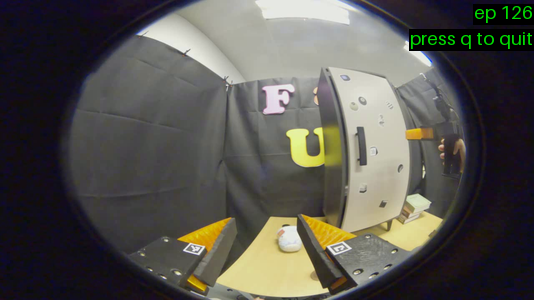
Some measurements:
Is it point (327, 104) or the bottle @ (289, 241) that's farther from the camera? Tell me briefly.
Looks like point (327, 104).
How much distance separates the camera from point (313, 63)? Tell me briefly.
About 1886 mm from the camera.
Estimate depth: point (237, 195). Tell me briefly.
Depth: 1065 mm.
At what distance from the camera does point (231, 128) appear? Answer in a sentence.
It's about 1112 mm away.
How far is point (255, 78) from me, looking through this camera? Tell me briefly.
Looks like 2651 mm.
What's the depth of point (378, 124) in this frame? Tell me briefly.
Roughly 409 mm.
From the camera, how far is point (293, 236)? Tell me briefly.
540 mm from the camera.
